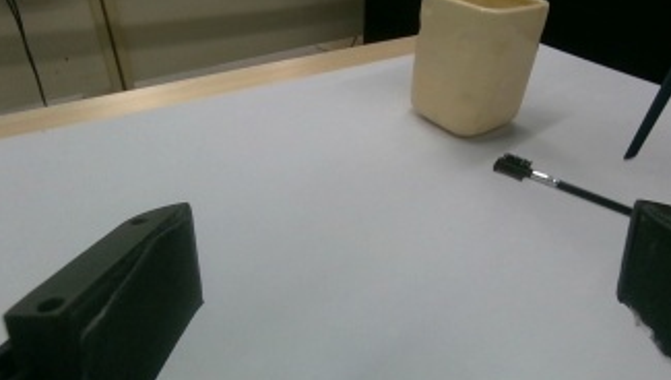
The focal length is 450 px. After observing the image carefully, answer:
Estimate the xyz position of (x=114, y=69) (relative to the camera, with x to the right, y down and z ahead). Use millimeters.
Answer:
(-686, -377, 1437)

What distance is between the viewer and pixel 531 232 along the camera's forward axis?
0.29 metres

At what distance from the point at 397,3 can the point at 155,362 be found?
4.525 ft

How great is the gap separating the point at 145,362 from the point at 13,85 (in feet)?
4.95

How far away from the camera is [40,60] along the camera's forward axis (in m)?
1.29

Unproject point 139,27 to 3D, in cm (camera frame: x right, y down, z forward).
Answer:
(-60.4, -50.2, 142.2)

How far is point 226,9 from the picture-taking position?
1557 millimetres

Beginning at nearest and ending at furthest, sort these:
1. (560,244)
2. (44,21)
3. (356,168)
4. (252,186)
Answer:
(560,244)
(252,186)
(356,168)
(44,21)

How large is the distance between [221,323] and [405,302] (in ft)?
0.31

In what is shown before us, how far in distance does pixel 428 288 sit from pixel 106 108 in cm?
37.4

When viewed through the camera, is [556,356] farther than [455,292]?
No

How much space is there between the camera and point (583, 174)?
1.144 ft

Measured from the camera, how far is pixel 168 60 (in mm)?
1525

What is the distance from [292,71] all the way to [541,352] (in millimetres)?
438

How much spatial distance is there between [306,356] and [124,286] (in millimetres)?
159

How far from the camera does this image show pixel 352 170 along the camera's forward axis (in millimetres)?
341

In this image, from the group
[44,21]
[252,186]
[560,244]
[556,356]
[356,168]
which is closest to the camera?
[556,356]

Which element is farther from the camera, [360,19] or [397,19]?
[360,19]

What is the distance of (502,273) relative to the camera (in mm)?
259

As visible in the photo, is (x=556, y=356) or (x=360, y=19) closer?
(x=556, y=356)

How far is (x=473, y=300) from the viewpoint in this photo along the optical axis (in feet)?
0.80

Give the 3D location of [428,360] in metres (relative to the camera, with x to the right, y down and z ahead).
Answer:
(0.045, 0.082, 0.212)

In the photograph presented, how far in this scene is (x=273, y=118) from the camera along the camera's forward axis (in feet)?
1.32
